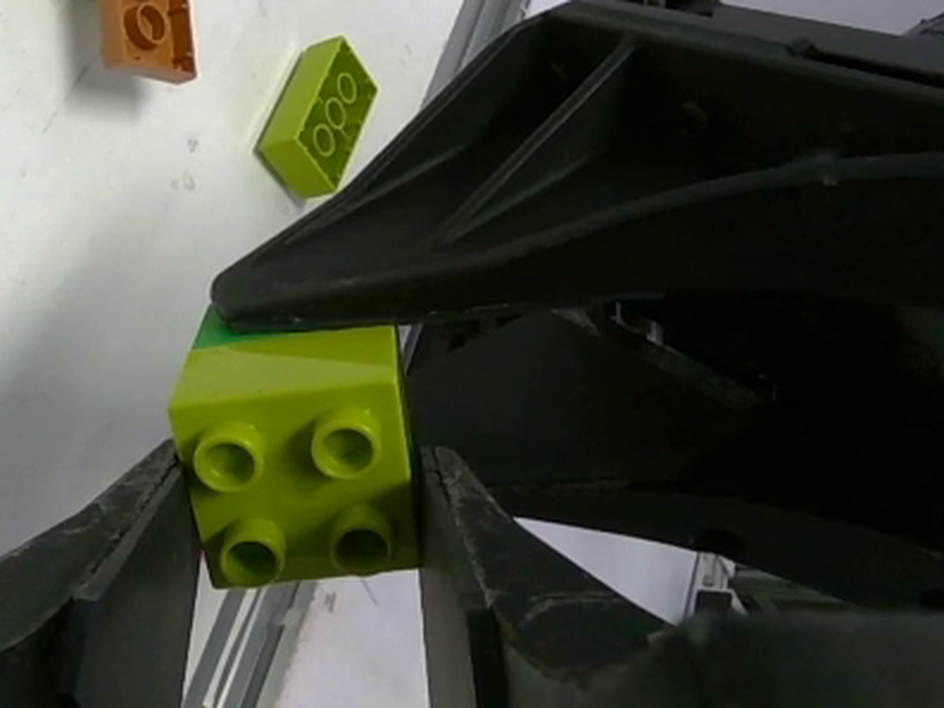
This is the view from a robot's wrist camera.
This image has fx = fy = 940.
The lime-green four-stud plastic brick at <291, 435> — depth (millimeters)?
About 127 mm.
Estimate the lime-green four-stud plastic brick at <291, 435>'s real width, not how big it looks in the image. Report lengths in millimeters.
About 31 mm.
